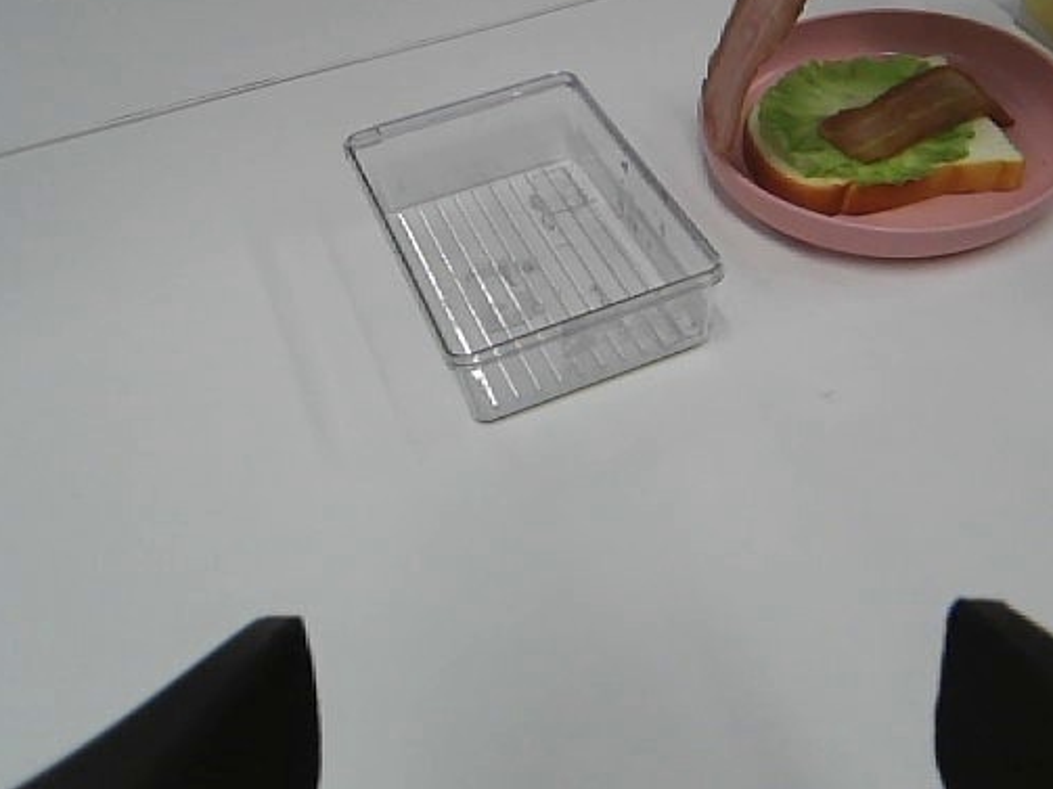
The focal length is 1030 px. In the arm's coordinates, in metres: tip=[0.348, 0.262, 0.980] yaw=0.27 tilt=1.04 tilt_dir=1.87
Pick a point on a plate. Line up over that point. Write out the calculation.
Plate: at (897, 235)
Spot straight below the gripper: below the image
Error right in the image ~ 0.131 m
Error up in the image ~ 0.341 m
Image right, in the arm's axes = (cos(yaw), sin(yaw)) = (cos(0.27), sin(0.27)) = (0.964, 0.267)
Image up, in the arm's axes = (-sin(yaw), cos(yaw)) = (-0.267, 0.964)
Move = error right * image right + error up * image up = 0.131 * (0.964, 0.267) + 0.341 * (-0.267, 0.964) = (0.035, 0.364) m
New position = tip + move = (0.348, 0.262) + (0.035, 0.364) = (0.383, 0.626) m
Length of the move = sqrt(0.035**2 + 0.364**2) = 0.366 m
Already lined up (within 0.02 m)? 0.366 >= 0.02, so no
